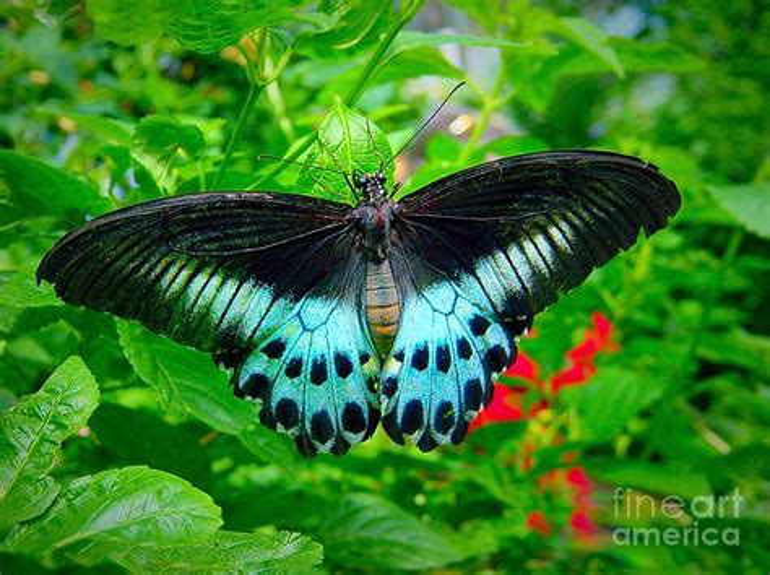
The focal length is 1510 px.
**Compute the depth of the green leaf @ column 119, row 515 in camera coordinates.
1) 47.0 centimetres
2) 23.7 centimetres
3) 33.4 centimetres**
3

